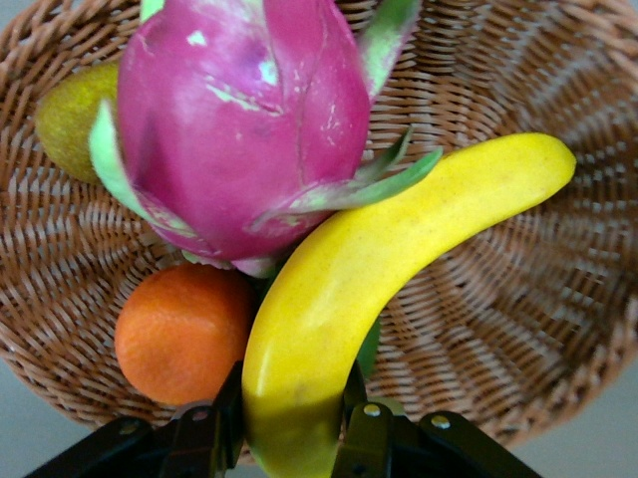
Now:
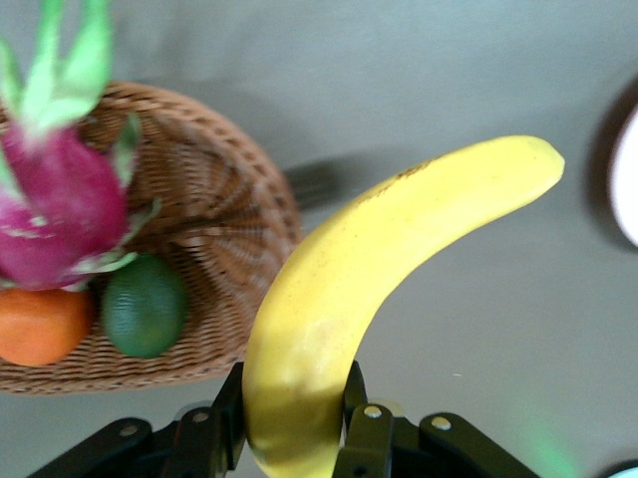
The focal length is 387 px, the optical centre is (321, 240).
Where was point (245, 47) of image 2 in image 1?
out of view
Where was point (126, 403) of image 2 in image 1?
out of view
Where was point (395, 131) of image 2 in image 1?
out of view
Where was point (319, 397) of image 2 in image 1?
moved
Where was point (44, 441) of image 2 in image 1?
out of view
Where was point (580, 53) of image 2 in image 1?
out of view
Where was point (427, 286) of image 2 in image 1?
out of view
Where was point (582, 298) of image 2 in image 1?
out of view
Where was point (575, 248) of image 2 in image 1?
out of view
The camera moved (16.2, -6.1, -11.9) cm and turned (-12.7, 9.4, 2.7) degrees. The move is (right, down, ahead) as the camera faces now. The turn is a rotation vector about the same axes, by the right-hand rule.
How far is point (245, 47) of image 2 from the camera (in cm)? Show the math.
Match in image 1: out of view, so can't triangulate
Depth by eye ≈ 29.2 cm
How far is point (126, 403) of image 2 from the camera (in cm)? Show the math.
Match in image 1: out of view, so can't triangulate
Depth by eye ≈ 41.9 cm
